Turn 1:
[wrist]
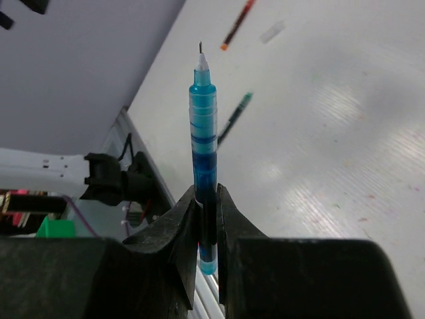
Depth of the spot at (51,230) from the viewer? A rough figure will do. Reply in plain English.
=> In this image, the depth of the spot at (51,230) is roughly 778 millimetres.
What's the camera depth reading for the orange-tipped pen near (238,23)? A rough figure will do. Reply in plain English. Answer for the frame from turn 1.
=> From where the picture was taken, the orange-tipped pen near (238,23) is about 482 millimetres away.
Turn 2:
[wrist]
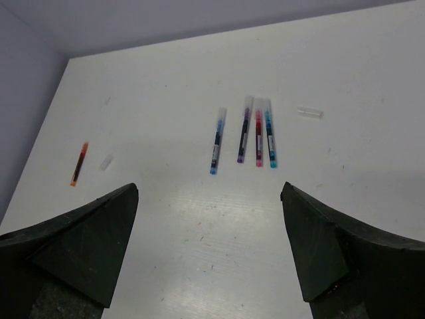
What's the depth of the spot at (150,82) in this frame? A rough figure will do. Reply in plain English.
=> The spot at (150,82) sits 663 millimetres from the camera.
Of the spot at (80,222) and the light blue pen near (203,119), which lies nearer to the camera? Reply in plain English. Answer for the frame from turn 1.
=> When the spot at (80,222) and the light blue pen near (203,119) are compared by distance to the camera, the closer is the light blue pen near (203,119).
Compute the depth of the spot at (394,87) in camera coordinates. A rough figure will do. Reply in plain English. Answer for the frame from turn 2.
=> In camera coordinates, the spot at (394,87) has a depth of 426 millimetres.
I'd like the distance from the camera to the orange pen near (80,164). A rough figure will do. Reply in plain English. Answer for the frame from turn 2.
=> The camera is separated from the orange pen near (80,164) by 659 millimetres.
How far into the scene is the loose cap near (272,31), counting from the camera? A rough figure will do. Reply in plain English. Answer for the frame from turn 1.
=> From where the picture was taken, the loose cap near (272,31) is about 426 millimetres away.
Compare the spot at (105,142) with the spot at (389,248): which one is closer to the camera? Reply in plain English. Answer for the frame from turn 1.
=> Of the spot at (105,142) and the spot at (389,248), nearest the camera position is the spot at (389,248).
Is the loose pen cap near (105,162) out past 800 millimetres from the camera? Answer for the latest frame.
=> No
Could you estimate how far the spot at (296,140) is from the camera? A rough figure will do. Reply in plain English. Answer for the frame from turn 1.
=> Relative to the camera, the spot at (296,140) sits at a depth of 362 millimetres.
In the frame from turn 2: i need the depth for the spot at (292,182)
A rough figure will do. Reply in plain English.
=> From the look of it, the spot at (292,182) is 438 millimetres from the camera.
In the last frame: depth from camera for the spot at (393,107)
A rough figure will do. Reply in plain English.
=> The depth of the spot at (393,107) is 416 millimetres.
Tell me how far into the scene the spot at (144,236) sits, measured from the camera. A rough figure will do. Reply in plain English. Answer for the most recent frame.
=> From where the picture was taken, the spot at (144,236) is about 514 millimetres away.
